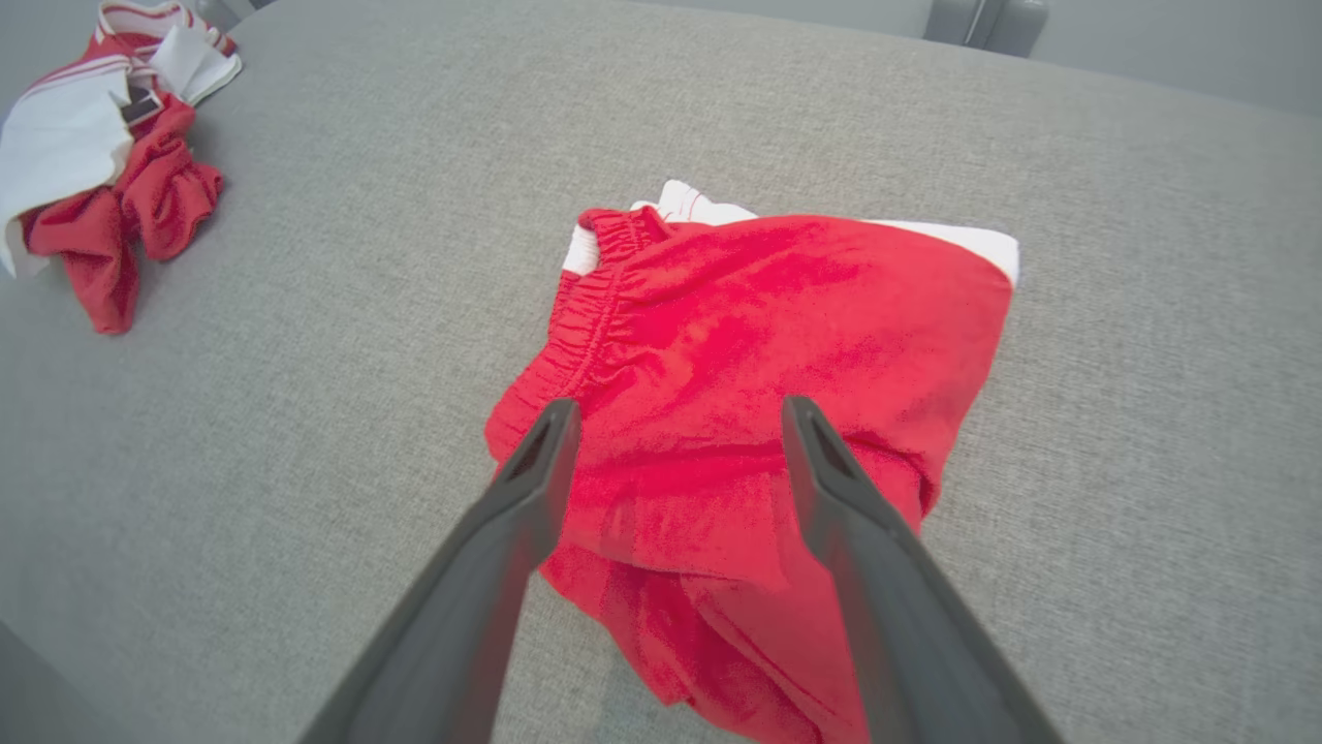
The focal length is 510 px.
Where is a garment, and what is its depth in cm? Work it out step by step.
Pixel: (718, 318)
Edges: (644, 680), (797, 216)
Apparent size = √((797 − 644)² + (680 − 216)²) = 489 px
Actual size ≈ 16.0 cm
Depth = focal length × actual size ÷ apparent size = 510 × 16.0 ÷ 489 = 16.7 cm
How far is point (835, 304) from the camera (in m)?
0.17
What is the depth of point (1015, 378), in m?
0.20
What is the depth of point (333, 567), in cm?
21.4
